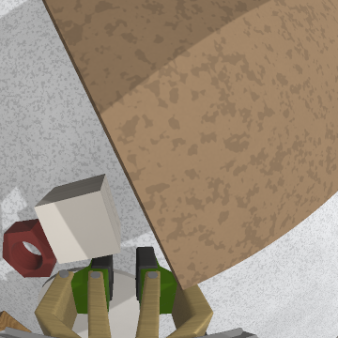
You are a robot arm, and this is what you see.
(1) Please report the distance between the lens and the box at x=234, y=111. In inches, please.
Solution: 2.0 in.
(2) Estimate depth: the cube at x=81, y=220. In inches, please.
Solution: 3.2 in.
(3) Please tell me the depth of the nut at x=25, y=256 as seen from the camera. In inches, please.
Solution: 4.0 in.
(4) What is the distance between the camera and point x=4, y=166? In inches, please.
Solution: 3.8 in.
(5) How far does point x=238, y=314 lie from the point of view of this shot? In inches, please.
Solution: 6.4 in.
